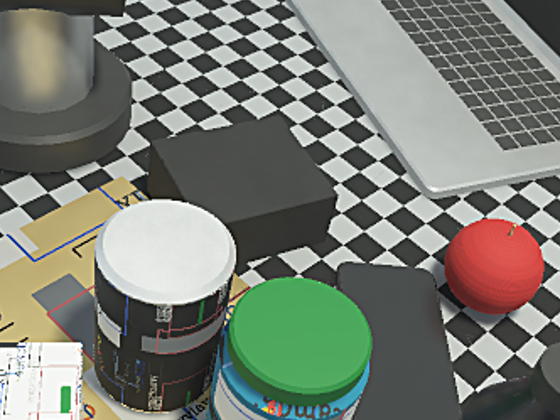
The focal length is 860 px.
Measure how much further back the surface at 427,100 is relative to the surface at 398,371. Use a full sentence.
Measured from the camera, the surface at 427,100 sits behind the surface at 398,371 by 20.8 centimetres.
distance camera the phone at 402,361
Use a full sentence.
The z-distance from the camera to the phone at 402,361 is 54.7 centimetres.
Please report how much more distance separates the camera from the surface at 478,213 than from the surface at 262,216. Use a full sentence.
The depth of the surface at 478,213 minus the depth of the surface at 262,216 comes out to 10.7 centimetres.
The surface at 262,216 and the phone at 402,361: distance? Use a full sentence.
Measured point to point, the surface at 262,216 and the phone at 402,361 are 13.1 centimetres apart.
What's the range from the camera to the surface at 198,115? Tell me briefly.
The scene depth at the surface at 198,115 is 70.2 centimetres.
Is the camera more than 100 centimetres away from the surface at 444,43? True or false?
false
